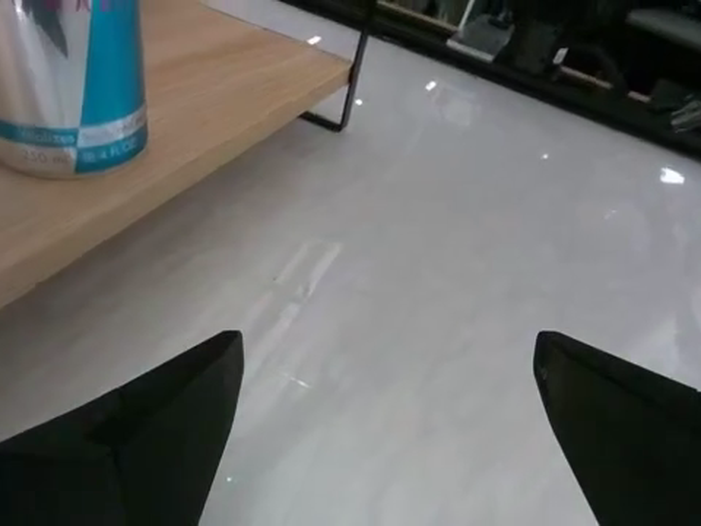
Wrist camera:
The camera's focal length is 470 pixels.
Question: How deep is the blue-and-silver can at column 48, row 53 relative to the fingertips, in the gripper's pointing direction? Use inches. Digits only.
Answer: 1.5

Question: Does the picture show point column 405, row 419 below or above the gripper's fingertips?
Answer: below

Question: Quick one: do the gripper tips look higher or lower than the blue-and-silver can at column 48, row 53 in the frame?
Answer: lower

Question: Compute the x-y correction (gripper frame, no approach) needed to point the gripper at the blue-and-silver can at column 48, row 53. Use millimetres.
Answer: left 88, then up 66

